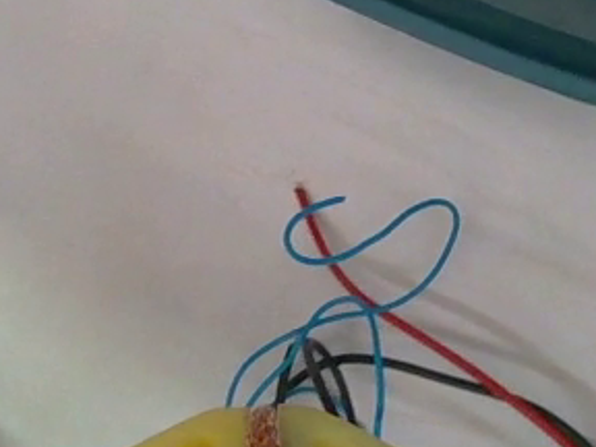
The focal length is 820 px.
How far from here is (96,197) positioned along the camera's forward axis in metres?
0.307

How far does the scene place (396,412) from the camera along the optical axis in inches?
10.85

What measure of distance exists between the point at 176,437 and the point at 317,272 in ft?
0.651

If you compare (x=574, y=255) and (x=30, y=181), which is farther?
(x=30, y=181)

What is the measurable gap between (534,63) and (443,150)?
0.071m

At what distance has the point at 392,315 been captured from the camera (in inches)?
10.79

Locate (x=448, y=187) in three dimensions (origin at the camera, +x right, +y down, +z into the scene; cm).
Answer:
(4.9, -1.2, 26.8)

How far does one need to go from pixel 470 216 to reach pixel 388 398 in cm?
6.6

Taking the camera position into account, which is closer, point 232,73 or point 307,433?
point 307,433

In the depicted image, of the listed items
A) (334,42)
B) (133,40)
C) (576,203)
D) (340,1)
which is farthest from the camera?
(133,40)

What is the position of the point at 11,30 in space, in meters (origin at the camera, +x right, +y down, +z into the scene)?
(-0.115, -0.078, 0.316)

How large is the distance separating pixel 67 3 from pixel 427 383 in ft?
0.637

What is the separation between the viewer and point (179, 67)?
295 millimetres

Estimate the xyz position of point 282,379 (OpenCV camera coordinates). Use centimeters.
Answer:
(-0.6, 5.3, 28.5)

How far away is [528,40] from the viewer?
256 millimetres

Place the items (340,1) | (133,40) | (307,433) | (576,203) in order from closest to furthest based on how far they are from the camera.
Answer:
1. (307,433)
2. (340,1)
3. (576,203)
4. (133,40)

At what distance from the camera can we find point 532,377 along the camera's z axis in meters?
0.262

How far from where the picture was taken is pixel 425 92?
0.269 metres

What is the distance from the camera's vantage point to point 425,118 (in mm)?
269

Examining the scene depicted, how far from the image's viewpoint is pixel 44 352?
1.035 ft

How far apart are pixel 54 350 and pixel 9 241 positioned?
47mm

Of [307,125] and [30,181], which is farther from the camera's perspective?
[30,181]

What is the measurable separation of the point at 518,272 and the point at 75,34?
0.184 m
